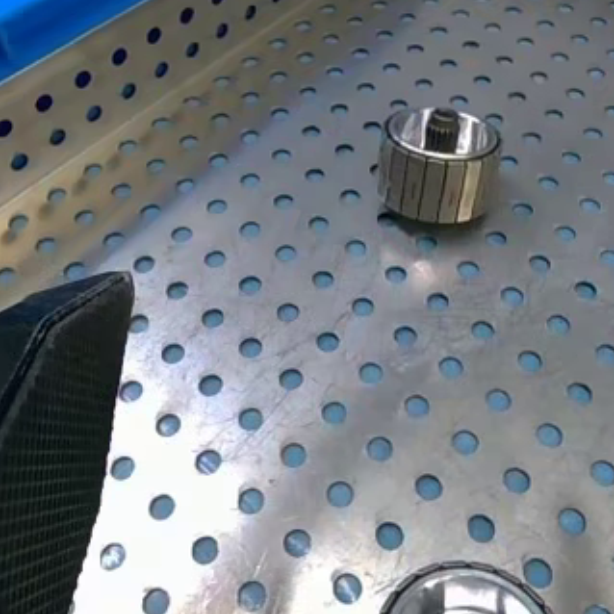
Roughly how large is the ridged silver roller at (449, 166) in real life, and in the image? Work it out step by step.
True span: about 3.5 cm
Opposite edges: (379, 160), (498, 171)
Span in pixels = sqrt((498 - 379)^2 + (171 - 160)^2) = 120 px
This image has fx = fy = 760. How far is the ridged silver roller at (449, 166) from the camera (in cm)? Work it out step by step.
Depth = focal length * true span / span in pixels = 760 * 3.5 / 120 = 22.2 cm
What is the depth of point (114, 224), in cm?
24.2
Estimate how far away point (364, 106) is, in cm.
27.4
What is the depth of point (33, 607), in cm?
6.6
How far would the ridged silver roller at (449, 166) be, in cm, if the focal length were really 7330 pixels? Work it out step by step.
Depth = focal length * true span / span in pixels = 7330 * 3.5 / 120 = 213.8 cm
